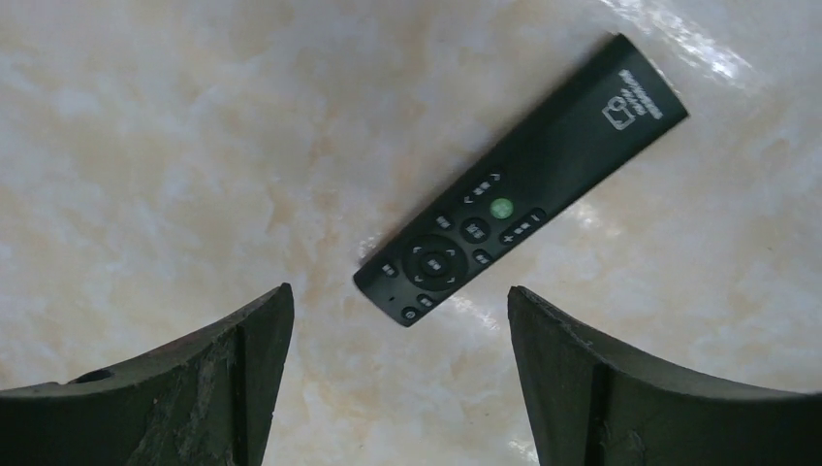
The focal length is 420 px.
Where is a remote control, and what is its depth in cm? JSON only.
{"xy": [615, 107], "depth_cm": 15.1}
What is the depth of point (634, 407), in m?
0.068
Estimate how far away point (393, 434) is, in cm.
27.3
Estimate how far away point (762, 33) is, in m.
0.143
